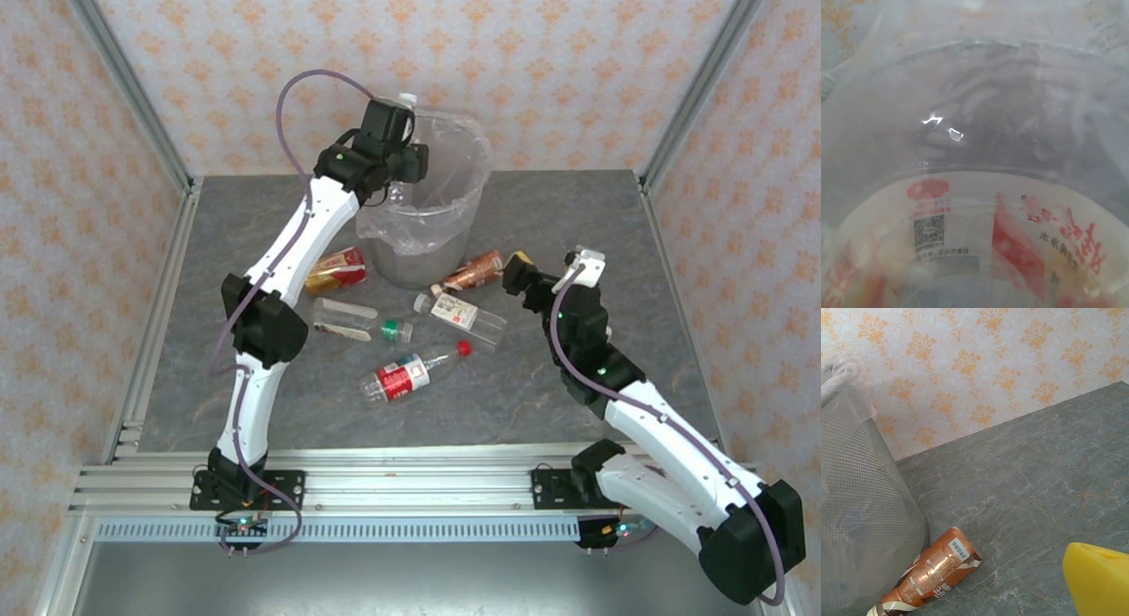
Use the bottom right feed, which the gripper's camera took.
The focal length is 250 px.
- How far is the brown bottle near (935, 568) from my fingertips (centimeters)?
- My estimate: 23.9 cm.
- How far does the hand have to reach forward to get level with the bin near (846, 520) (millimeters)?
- 130 mm ahead.
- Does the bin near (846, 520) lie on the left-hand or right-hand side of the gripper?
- I'm going with left.
